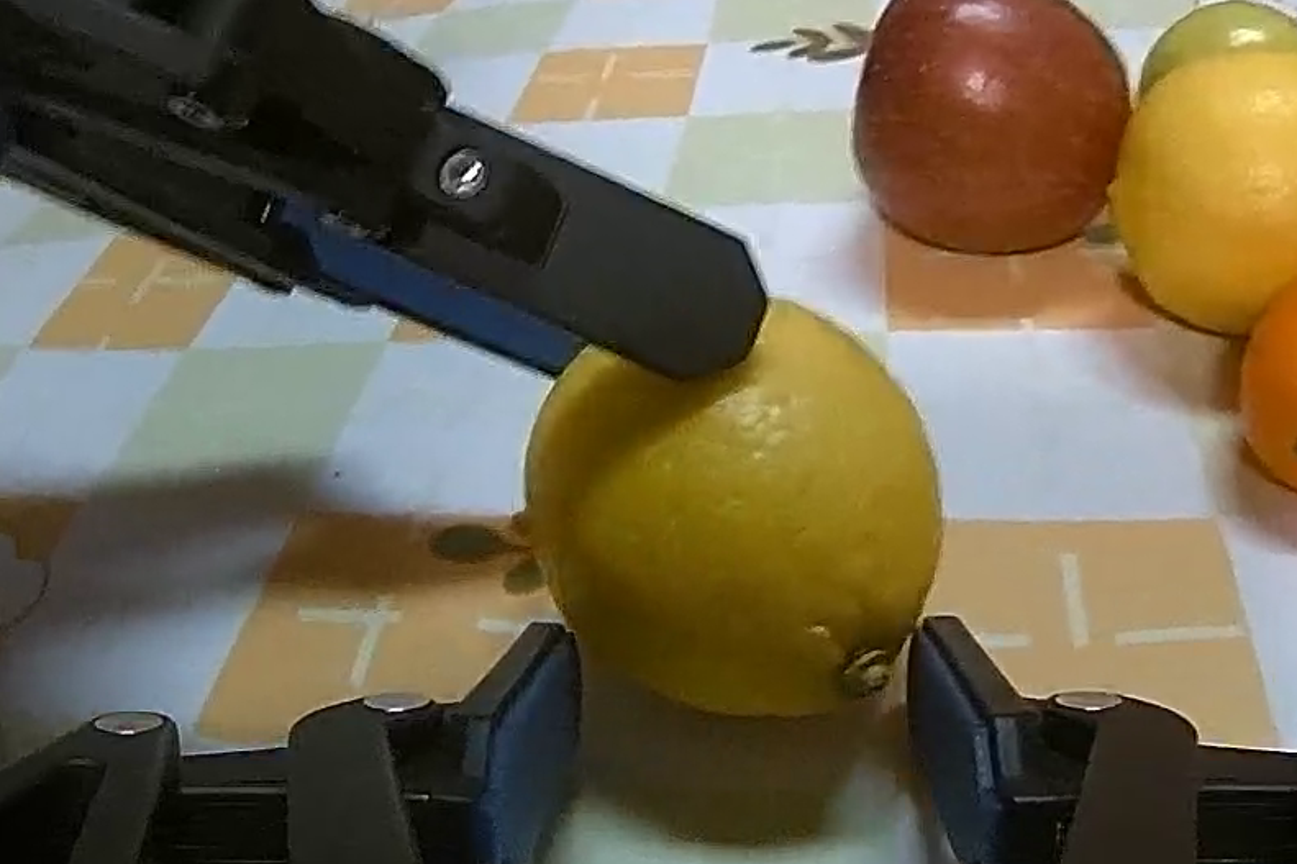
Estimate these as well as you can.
Question: Reading the image line by line, starting at the top like a page of text, which of the red apple at <989, 109> or the large yellow lemon at <735, 510> comes later?
A. the red apple
B. the large yellow lemon
Answer: B.

Question: If this were one lens of a stereo pair, which would show the larger disparity between left and right images: the red apple at <989, 109> or the large yellow lemon at <735, 510>?
A. the red apple
B. the large yellow lemon
Answer: B.

Question: Which side of the red apple at <989, 109>, left or right in the camera view, faces away from the large yellow lemon at <735, 510>?
A. right
B. left
Answer: A.

Question: Which is safer from a crop that removes the bottom part of the photo, the large yellow lemon at <735, 510> or the red apple at <989, 109>?
A. the large yellow lemon
B. the red apple
Answer: B.

Question: With x increasing rightward in the image, would sorting the list [the large yellow lemon at <735, 510>, the red apple at <989, 109>] by descending x leave it unchanged?
A. no
B. yes
Answer: A.

